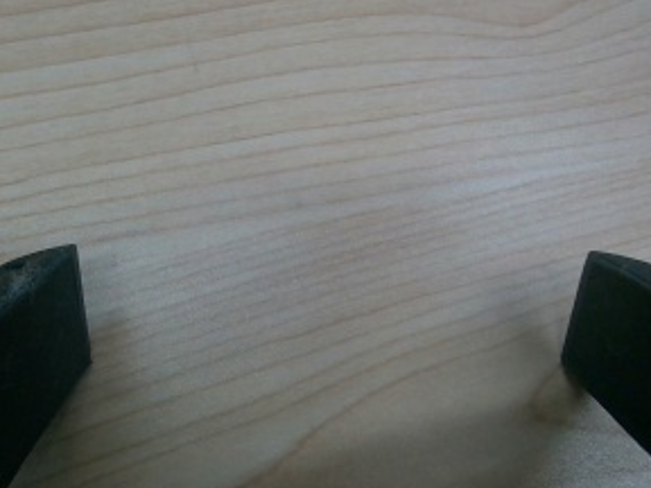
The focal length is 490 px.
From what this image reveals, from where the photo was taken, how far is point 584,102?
131mm

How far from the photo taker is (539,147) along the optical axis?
0.123m

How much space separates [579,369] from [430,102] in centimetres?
7.1

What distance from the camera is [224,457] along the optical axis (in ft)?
0.284

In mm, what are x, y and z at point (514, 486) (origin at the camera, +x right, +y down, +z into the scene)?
(33, 43, 89)

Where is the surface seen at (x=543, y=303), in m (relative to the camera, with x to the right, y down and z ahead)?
(0.045, 0.012, 0.105)

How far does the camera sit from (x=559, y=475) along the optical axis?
0.299ft

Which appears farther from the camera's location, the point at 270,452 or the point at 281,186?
the point at 281,186

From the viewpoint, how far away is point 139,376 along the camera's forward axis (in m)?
0.091

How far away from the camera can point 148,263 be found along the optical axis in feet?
0.333

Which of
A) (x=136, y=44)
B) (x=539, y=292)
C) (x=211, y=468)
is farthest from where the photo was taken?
(x=136, y=44)

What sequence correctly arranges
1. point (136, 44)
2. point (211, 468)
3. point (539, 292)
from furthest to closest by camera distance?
point (136, 44)
point (539, 292)
point (211, 468)

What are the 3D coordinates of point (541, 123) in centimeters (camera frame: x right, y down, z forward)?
(5.3, -3.0, 12.7)

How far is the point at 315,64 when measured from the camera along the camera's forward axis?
12.9cm

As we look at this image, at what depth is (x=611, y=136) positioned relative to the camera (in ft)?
0.416

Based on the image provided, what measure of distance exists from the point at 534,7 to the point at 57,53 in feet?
0.435

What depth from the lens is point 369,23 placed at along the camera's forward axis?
0.137m

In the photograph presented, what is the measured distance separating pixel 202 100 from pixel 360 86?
0.040 meters

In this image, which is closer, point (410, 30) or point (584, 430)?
point (584, 430)

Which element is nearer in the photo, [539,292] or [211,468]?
[211,468]

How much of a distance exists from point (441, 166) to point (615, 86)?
0.180ft

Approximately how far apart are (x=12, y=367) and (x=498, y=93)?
12.3cm
